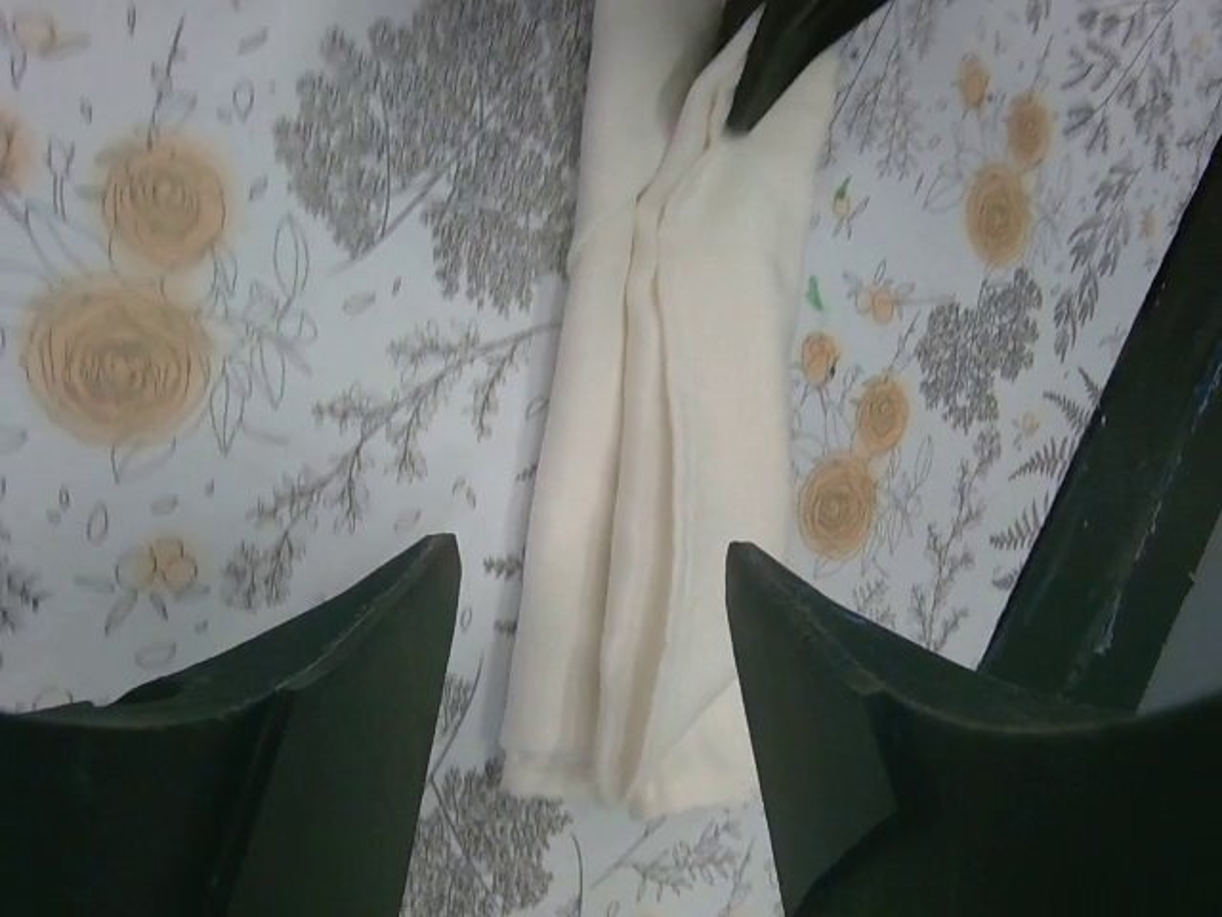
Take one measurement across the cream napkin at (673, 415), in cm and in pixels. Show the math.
Physical size ≈ 22.4 cm
Edges: (623, 805), (720, 55)
Size in pixels = √((720 - 623)² + (805 - 55)²) = 756 px
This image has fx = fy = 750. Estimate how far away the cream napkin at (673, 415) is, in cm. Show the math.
Distance from the camera = focal length × physical size / size in pixels = 750 × 22.4 / 756 = 22.2 cm
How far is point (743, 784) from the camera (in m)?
0.248
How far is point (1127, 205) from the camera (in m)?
0.356
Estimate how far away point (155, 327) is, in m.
0.185
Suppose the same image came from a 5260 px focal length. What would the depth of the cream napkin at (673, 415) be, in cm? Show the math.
Distance from the camera = focal length × physical size / size in pixels = 5260 × 22.4 / 756 = 155.9 cm
